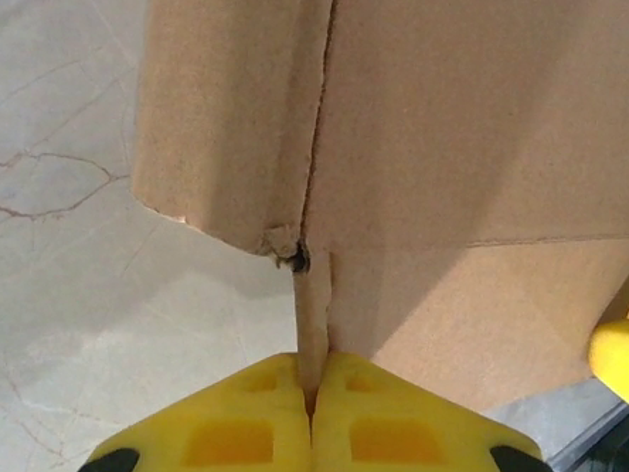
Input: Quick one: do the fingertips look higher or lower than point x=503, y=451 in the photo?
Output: The fingertips are higher in the photo.
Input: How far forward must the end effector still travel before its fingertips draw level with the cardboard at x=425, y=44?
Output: 0.019 meters along the approach axis.
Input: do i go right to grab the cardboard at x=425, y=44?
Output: Yep
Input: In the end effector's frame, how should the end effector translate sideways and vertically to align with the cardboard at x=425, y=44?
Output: Go 0.018 meters right and 0.053 meters up.
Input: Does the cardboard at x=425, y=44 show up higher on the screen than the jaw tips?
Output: Yep.
